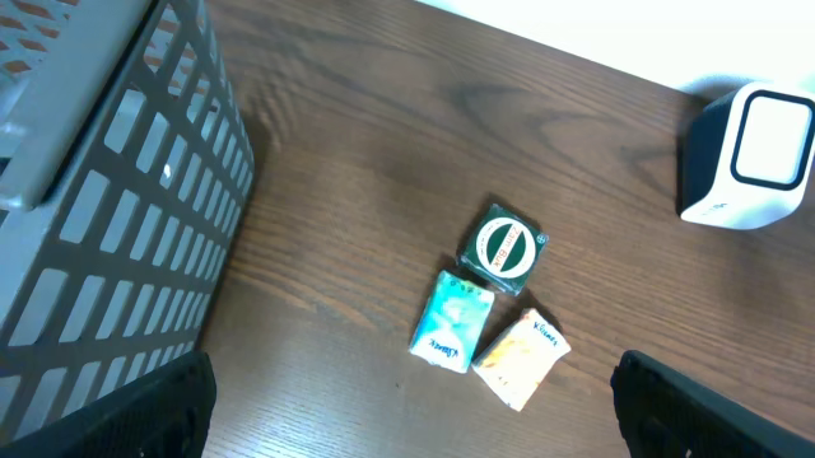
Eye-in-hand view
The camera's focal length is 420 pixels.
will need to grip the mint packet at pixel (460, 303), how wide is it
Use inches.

around 2 inches

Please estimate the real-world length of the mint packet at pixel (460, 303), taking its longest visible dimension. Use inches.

around 3 inches

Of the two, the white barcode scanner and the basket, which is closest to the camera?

the basket

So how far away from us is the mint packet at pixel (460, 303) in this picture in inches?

around 14 inches

